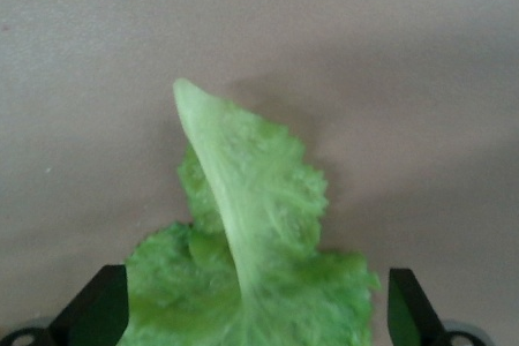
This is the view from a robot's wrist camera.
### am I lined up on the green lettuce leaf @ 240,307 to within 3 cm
Yes.

